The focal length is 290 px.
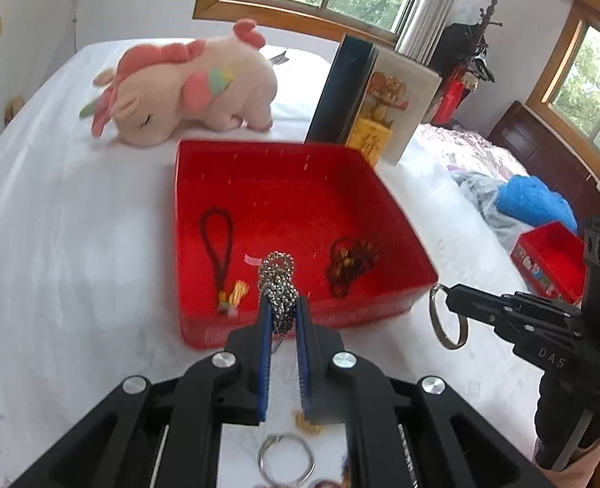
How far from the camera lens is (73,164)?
31.3 cm

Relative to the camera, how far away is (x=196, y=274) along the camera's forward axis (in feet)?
0.909

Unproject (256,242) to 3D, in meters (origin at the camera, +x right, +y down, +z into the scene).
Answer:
(-0.050, -0.002, 0.324)

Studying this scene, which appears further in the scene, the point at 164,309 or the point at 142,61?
the point at 142,61

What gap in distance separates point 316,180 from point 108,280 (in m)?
0.311

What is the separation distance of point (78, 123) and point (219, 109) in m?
0.274

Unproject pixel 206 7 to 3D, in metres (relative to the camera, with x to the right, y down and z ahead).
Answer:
(-0.522, -1.369, 1.193)

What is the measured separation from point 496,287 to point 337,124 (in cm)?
37.5

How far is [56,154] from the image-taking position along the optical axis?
315 millimetres

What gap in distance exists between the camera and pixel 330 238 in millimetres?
362

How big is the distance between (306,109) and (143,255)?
0.493 meters

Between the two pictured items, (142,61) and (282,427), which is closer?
(282,427)

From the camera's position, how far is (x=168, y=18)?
1.139 metres

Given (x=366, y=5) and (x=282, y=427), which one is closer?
(x=282, y=427)

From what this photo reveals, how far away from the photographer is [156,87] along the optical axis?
0.302m

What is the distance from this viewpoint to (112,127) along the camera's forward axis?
385 mm

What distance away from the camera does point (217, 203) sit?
0.346 meters
